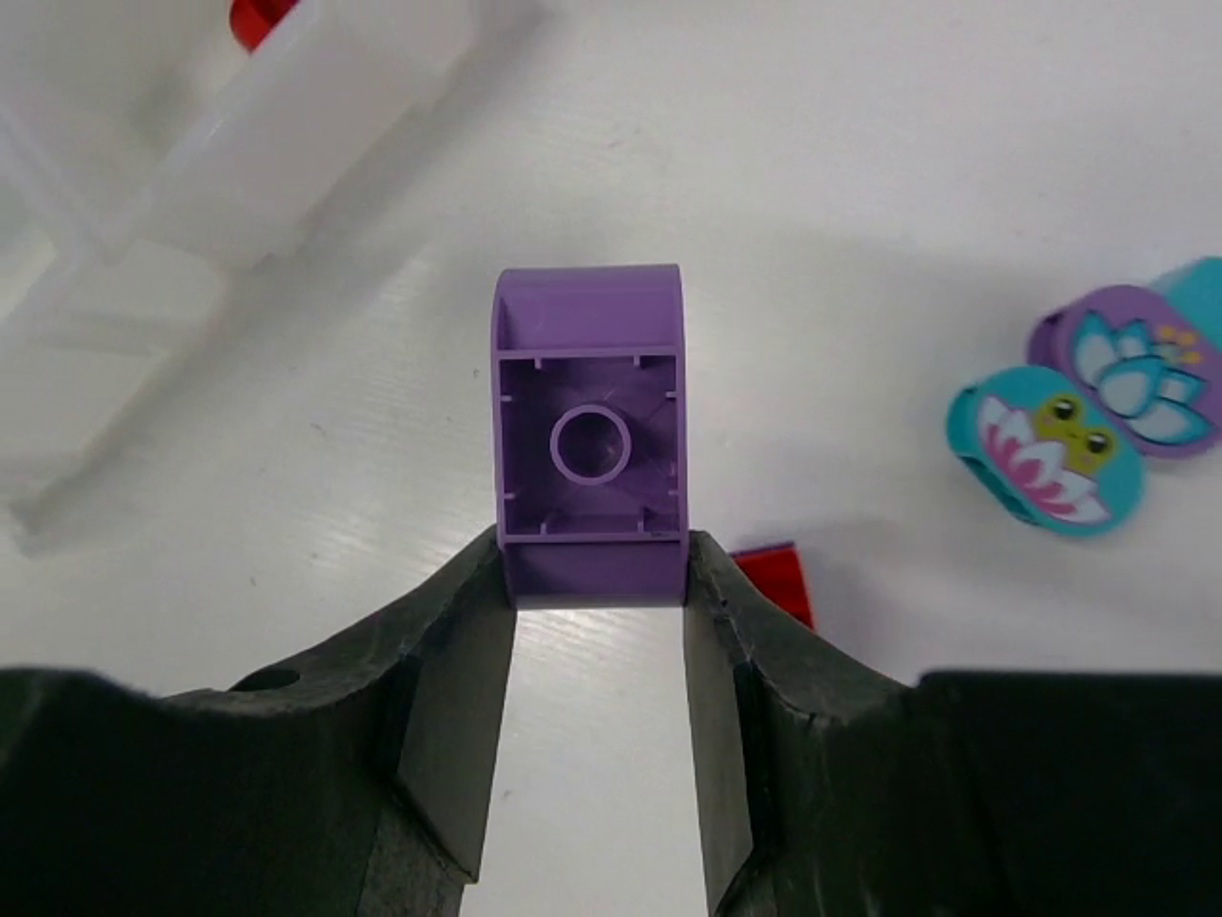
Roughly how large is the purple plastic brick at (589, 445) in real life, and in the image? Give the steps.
Real size ≈ 5.7 cm
Opposite edges: (586, 267), (593, 599)
Size in pixels = √((593 − 586)² + (599 − 267)²) = 332 px
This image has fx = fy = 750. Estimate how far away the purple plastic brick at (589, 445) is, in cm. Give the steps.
Depth = focal length × real size / size in pixels = 750 × 5.7 / 332 = 12.9 cm
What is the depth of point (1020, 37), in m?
0.27
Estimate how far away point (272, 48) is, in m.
0.25
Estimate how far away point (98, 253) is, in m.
0.26
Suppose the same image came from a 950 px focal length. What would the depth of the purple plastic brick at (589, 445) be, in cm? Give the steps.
Depth = focal length × real size / size in pixels = 950 × 5.7 / 332 = 16.3 cm
